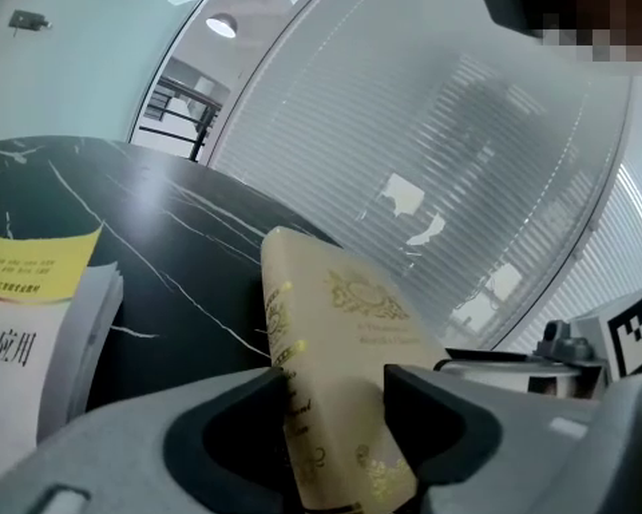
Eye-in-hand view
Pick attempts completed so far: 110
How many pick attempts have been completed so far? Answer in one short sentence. So far, 110 pick attempts have been completed.
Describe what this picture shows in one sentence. A gripper holds a cream book with gold decoration beside a dark, white-veined table, with a white and yellow book at the left and blinds behind glass in the background.
how far is the tan book located at <339, 336> from the point at <317, 433> in real life About 5.2 centimeters, straight-line.
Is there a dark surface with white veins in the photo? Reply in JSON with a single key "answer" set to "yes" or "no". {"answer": "yes"}
Quick one: depth of the tan book located at <339, 336>? I'd estimate 11.0 centimeters.
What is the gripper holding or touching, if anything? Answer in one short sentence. The gripper is holding a cream-colored book with gold decoration.
